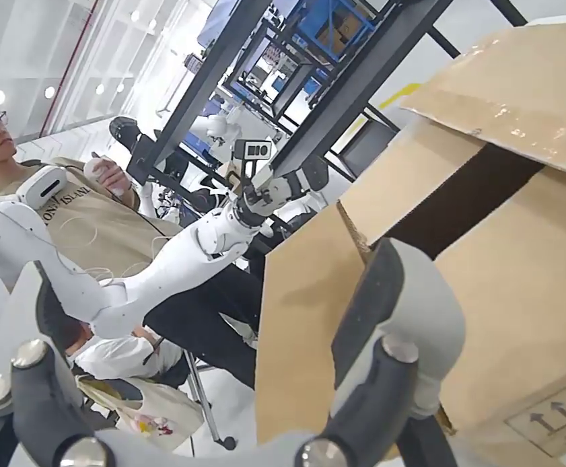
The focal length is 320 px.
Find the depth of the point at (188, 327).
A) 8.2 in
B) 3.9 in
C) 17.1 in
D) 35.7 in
D)
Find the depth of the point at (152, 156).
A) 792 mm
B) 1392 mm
A)
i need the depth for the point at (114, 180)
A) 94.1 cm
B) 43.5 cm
A)
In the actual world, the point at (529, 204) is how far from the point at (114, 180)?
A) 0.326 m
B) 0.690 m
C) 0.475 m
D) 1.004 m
D)
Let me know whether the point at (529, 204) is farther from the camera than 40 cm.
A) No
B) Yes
A)
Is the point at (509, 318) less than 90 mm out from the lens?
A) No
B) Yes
A)
